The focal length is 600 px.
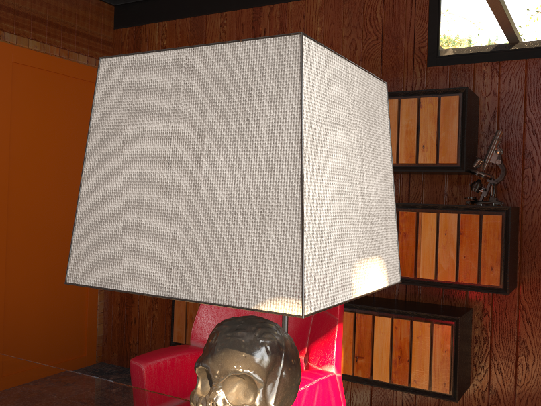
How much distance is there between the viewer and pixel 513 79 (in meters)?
2.94

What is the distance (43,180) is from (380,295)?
86.0 inches

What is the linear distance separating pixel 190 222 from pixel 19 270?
3.31m

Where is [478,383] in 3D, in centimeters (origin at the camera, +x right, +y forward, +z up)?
(103, 300, -90)

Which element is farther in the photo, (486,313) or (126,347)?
(126,347)

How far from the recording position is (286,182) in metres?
0.58

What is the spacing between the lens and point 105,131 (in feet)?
2.29

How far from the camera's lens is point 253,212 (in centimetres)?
59

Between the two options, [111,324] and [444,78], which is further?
[111,324]

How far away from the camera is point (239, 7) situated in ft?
12.1

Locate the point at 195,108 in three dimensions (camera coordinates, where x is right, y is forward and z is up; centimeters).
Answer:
(-8, 64, 10)

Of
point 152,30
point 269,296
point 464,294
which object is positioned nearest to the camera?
point 269,296

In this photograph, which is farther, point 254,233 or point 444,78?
point 444,78

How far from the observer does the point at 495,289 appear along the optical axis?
270cm

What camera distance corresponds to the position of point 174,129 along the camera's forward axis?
649mm

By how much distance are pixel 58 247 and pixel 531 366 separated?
9.31ft

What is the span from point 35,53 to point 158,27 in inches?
32.9

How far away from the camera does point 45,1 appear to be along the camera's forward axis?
3.66 metres

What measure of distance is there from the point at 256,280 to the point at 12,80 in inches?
133

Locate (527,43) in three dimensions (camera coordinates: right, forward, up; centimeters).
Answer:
(125, 293, 77)

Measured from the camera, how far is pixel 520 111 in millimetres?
2924

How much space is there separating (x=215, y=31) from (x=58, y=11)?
101cm

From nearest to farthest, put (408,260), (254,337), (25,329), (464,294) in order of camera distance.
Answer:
(254,337)
(408,260)
(464,294)
(25,329)
